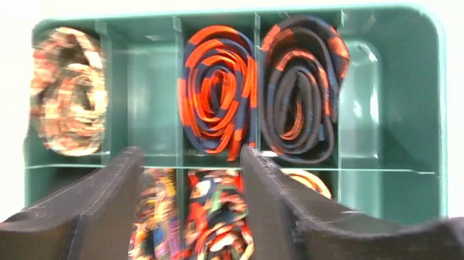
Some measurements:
Which of the tan coil seen at column 70, row 102 or the striped coil seen at column 212, row 89 would come nearer the other if slid leftward in the camera's view? -> the striped coil
If this photo were flipped left to right, would the tan coil seen at column 70, row 102 appear to the left or right of the striped coil seen at column 212, row 89? -> right
